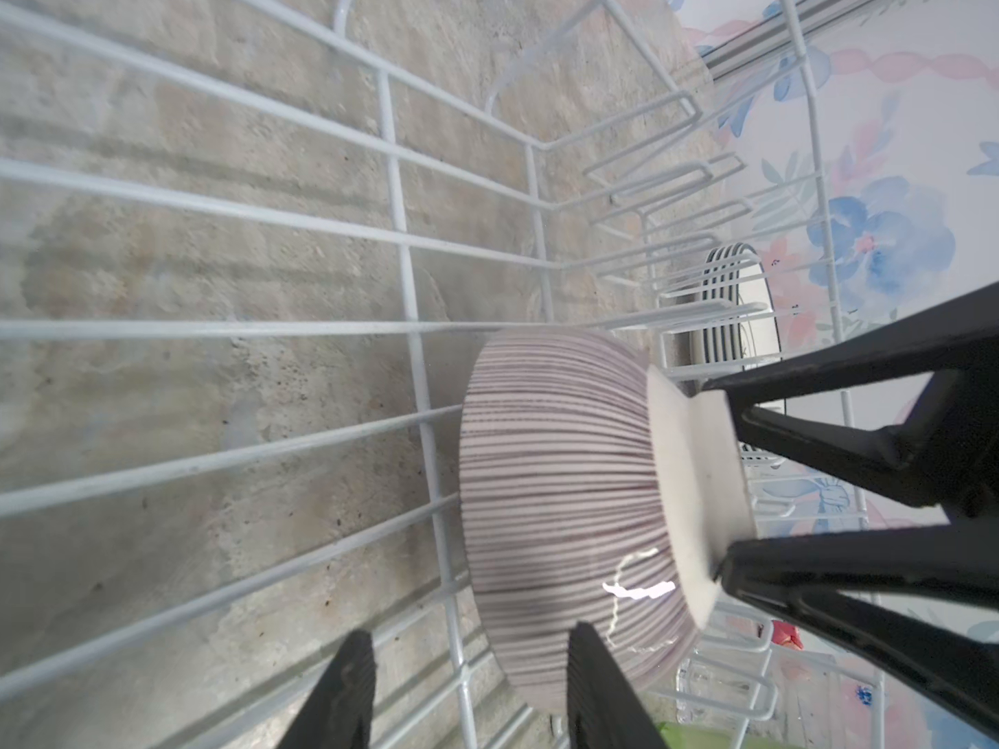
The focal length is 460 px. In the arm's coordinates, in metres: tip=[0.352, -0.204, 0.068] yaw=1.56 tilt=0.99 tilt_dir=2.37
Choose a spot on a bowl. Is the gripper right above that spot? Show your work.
Bowl: at (561, 481)
Spot straight below the gripper: (311, 606)
Gap right in the image: about 0.021 m
Gap up in the image: about 0.032 m
Image right, in the arm's axes = (cos(yaw), sin(yaw)) = (cos(1.56), sin(1.56)) = (0.011, 1.000)
Image up, in the arm's axes = (-sin(yaw), cos(yaw)) = (-1.000, 0.011)
Move = gap right * image right + gap up * image up = 0.021 * (0.011, 1.000) + 0.032 * (-1.000, 0.011) = (-0.032, 0.021) m
New position = tip + move = (0.352, -0.204) + (-0.032, 0.021) = (0.320, -0.183) m
Length of the move = sqrt((-0.032)^2 + 0.021^2) = 0.038 m
Lined up (within 0.02 m)? 0.038 >= 0.02, so no
